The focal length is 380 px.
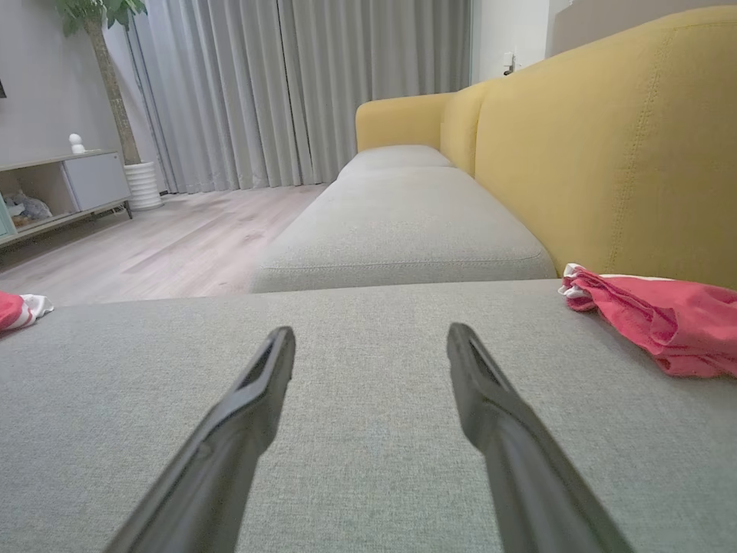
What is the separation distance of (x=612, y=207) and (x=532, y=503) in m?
0.62

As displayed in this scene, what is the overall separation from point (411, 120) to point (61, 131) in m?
2.49

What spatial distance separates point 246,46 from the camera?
3.41 meters

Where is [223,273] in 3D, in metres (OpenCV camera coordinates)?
(-0.627, -0.010, 1.632)

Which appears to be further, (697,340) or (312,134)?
(312,134)

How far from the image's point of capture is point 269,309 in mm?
414

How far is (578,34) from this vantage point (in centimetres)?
134.7

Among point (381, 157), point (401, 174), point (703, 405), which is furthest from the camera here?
point (381, 157)

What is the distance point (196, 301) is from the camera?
0.47 meters

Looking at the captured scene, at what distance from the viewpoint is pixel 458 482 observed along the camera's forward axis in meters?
0.20

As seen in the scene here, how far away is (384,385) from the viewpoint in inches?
10.72

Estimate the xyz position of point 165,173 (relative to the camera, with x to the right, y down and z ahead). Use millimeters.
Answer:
(-2031, -1023, 3838)

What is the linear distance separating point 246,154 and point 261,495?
3.93m

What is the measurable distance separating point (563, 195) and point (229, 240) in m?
1.82

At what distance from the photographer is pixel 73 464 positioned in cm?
22.4

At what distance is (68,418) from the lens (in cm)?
26.2

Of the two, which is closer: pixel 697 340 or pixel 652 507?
pixel 652 507
